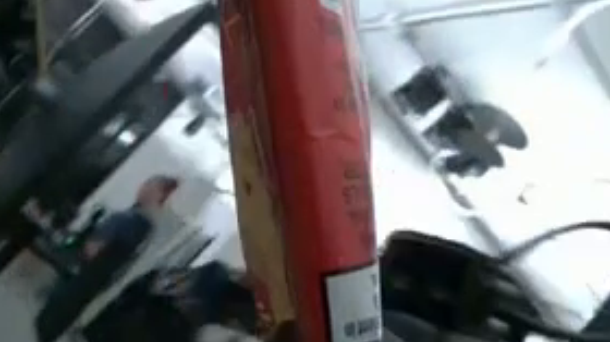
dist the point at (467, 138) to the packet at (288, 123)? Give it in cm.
~259.6 cm
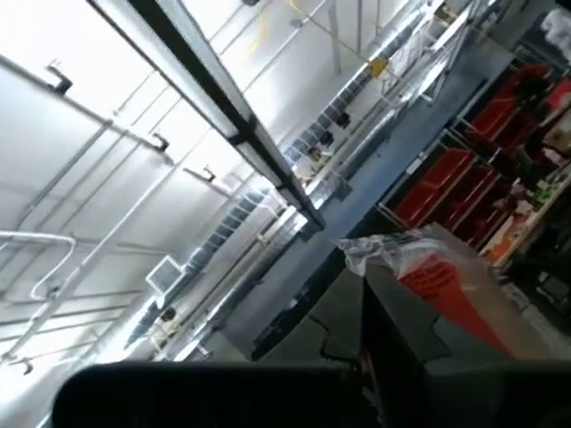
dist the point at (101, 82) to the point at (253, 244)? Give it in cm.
~261.0 cm
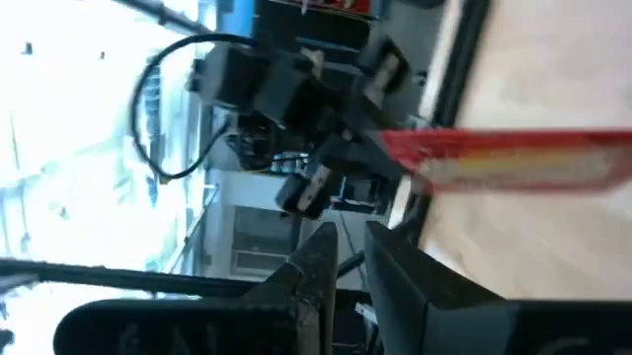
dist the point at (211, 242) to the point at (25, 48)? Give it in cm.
~382.3 cm
